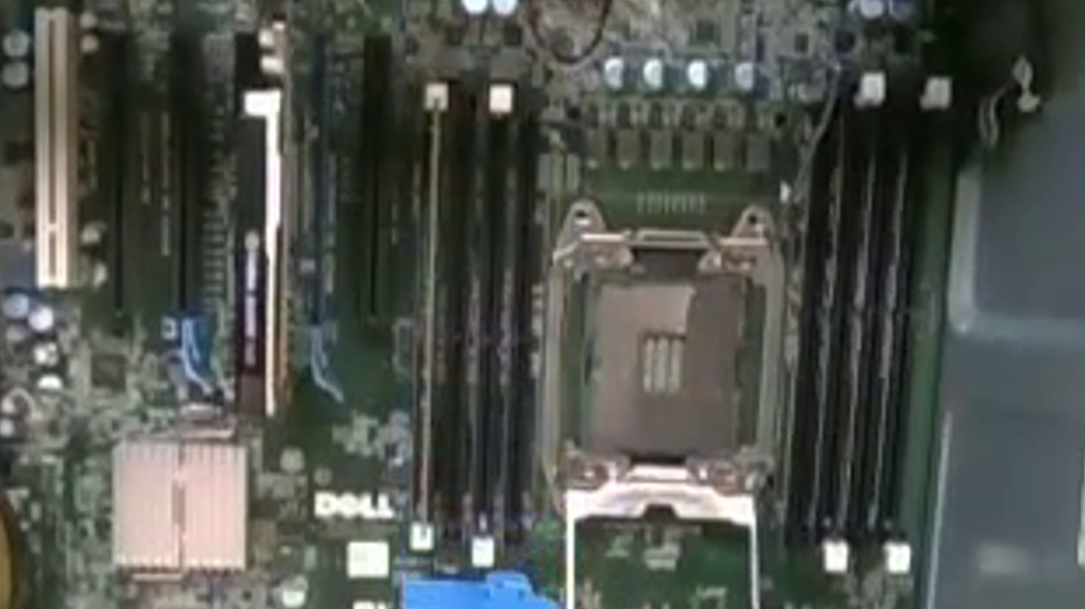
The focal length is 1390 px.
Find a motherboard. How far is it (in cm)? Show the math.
Position in the image: (481, 225)
Opposite edges: (1, 312), (935, 321)
Size in the image = sqrt((935 - 1)**2 + (321 - 312)**2) = 934 px
Real size ~ 30.9 cm
Distance from the camera = focal length * real size / size in the image = 1390 * 30.9 / 934 = 46.0 cm
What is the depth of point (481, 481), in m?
0.47
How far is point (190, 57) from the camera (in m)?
0.45
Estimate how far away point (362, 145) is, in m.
0.45
